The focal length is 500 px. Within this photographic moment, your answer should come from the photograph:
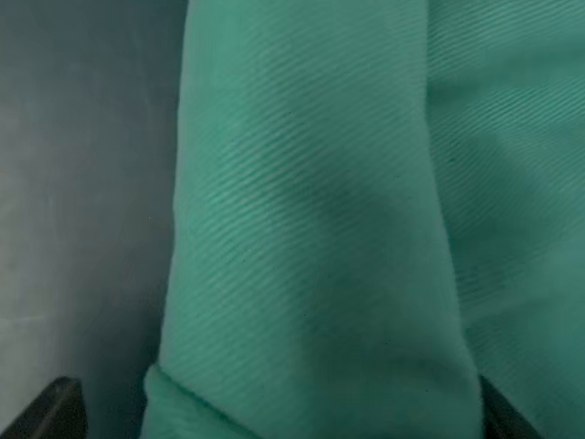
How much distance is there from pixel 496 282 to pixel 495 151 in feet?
0.102

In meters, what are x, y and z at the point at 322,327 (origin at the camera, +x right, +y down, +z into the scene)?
(0.005, 0.017, 0.090)

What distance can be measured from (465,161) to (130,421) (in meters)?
0.107

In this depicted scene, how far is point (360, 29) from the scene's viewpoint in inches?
3.87

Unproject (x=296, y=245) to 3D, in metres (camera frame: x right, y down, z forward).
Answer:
(0.000, 0.004, 0.089)

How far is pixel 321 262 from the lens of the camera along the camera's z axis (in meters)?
0.090

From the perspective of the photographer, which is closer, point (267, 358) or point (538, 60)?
point (267, 358)

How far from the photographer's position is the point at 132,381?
0.134 metres

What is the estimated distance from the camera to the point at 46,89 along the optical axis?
0.413 feet

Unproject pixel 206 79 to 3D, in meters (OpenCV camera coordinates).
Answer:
(-0.016, -0.025, 0.091)

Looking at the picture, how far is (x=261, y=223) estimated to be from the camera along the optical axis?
88 mm

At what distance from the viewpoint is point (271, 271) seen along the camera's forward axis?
0.088m

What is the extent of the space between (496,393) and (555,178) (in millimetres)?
59

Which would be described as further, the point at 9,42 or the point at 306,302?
the point at 9,42

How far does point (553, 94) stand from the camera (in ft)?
0.444

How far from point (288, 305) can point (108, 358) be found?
0.222 ft

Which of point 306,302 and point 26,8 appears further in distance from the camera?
point 26,8

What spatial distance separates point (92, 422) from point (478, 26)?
138 millimetres

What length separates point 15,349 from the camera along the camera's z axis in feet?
0.413

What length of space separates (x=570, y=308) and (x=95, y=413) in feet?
0.407

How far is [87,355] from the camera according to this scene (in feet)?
0.430
